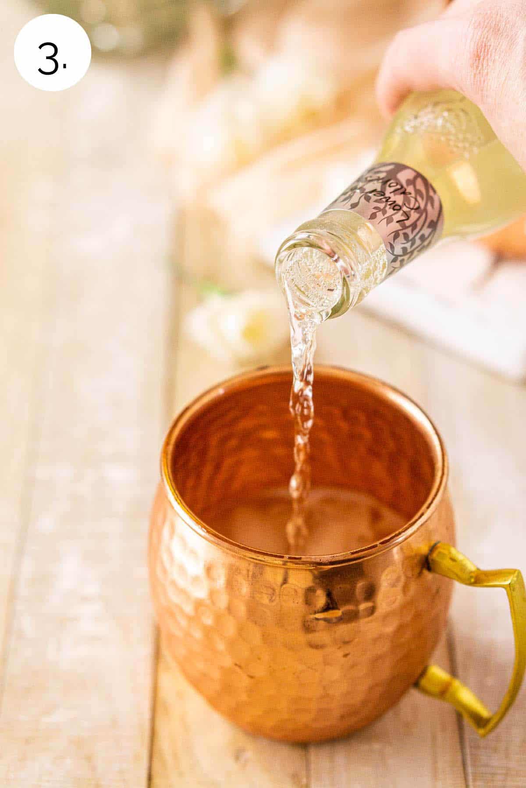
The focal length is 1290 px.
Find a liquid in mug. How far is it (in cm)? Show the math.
Pixel: (321, 522)
Endpoints: (209, 522), (404, 520)
Apparent size = √((404 − 209)² + (522 − 520)²) = 195 px
Physical size ≈ 6.8 cm
Depth = focal length × physical size ÷ apparent size = 1290 × 6.8 ÷ 195 = 45.0 cm
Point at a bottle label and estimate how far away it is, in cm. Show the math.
Pixel: (396, 209)
Endpoints: (363, 173), (431, 245)
Apparent size = √((431 − 363)² + (245 − 173)²) = 99 px
Physical size ≈ 2.9 cm
Depth = focal length × physical size ÷ apparent size = 1290 × 2.9 ÷ 99 = 37.8 cm
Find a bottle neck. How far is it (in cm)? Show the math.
Pixel: (339, 258)
Endpoints: (282, 288), (378, 233)
Apparent size = √((378 − 282)² + (288 − 233)²) = 111 px
Physical size ≈ 3.1 cm
Depth = focal length × physical size ÷ apparent size = 1290 × 3.1 ÷ 111 = 36.0 cm
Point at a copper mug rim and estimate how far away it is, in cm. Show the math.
Pixel: (305, 560)
Endpoints: (161, 463), (447, 470)
Apparent size = √((447 − 161)² + (470 − 463)²) = 286 px
Physical size ≈ 8.5 cm
Depth = focal length × physical size ÷ apparent size = 1290 × 8.5 ÷ 286 = 38.3 cm
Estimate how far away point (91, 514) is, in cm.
50.7
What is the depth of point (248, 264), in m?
0.657
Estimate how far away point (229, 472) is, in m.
0.457
